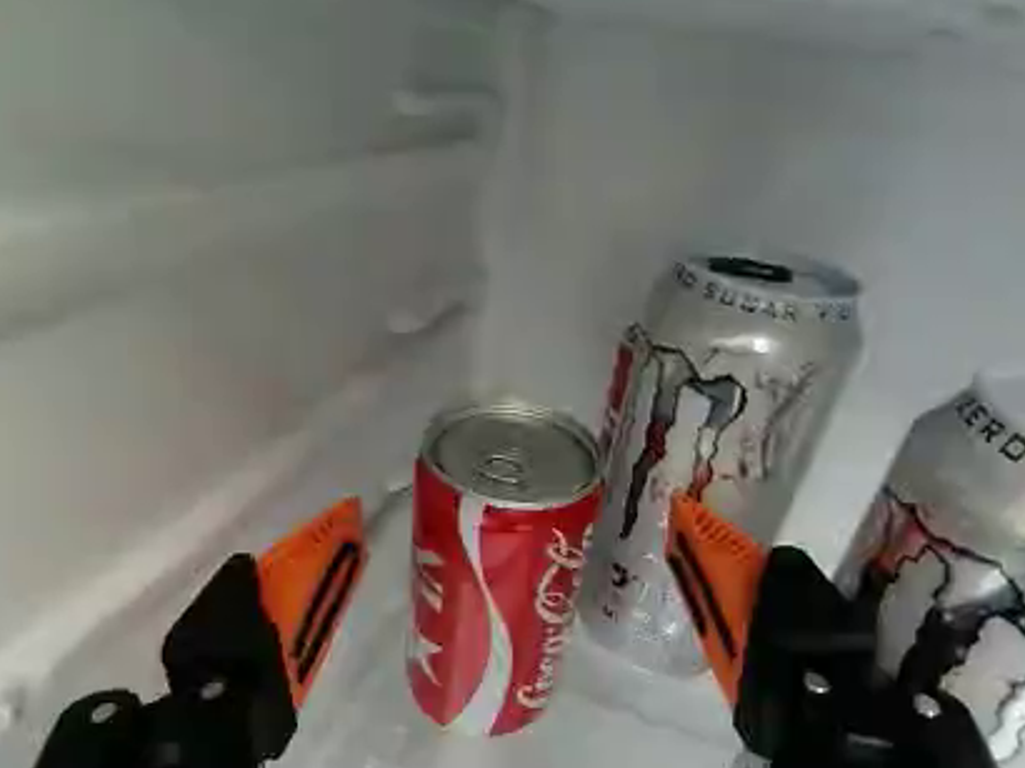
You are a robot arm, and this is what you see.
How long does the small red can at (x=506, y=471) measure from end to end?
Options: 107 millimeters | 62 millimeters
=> 107 millimeters
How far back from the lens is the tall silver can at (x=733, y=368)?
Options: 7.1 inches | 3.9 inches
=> 7.1 inches
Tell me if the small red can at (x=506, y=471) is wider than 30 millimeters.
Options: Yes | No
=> Yes
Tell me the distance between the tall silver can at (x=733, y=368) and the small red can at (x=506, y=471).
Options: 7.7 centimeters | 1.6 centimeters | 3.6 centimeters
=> 7.7 centimeters
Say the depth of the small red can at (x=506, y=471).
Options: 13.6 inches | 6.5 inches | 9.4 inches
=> 6.5 inches
